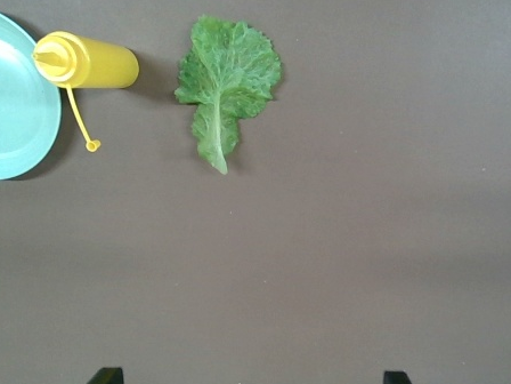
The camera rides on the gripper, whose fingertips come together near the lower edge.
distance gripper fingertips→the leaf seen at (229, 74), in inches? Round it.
Approximately 16in
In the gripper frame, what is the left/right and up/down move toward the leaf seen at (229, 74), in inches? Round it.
2in to the left, 7in up
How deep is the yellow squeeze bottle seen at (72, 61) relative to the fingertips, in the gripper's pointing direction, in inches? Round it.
Approximately 9in
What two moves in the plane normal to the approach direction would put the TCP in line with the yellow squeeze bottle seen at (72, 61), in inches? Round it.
7in to the left, 7in up
